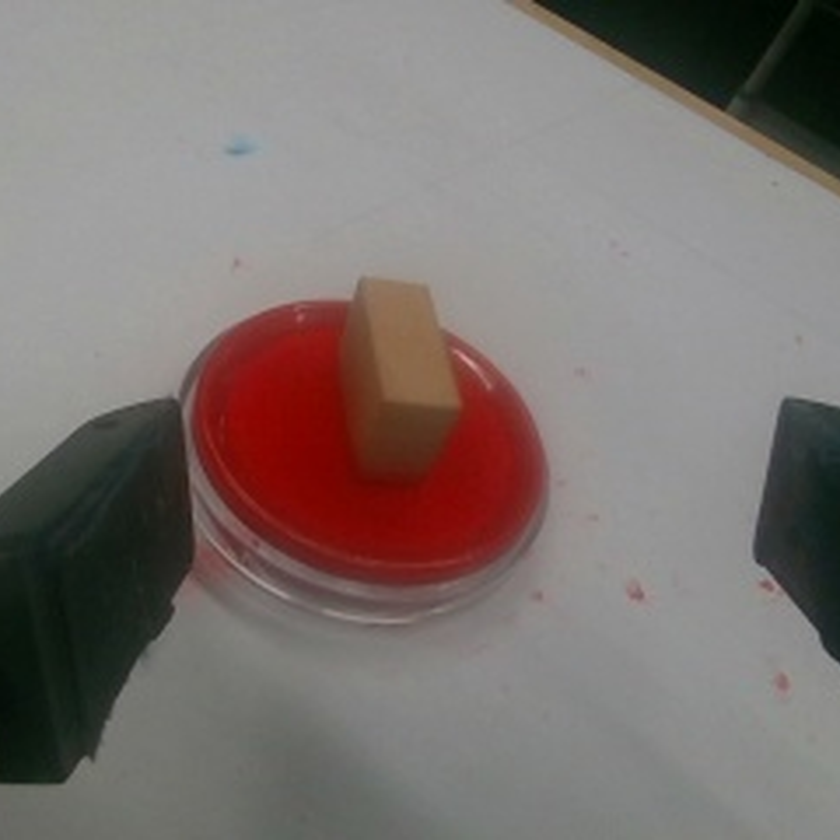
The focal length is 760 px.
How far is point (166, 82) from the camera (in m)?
0.26
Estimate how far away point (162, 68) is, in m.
0.26
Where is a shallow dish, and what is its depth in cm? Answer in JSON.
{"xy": [365, 474], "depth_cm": 14.7}
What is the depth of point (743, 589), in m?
0.18
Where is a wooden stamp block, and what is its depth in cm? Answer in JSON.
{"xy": [400, 372], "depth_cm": 13.7}
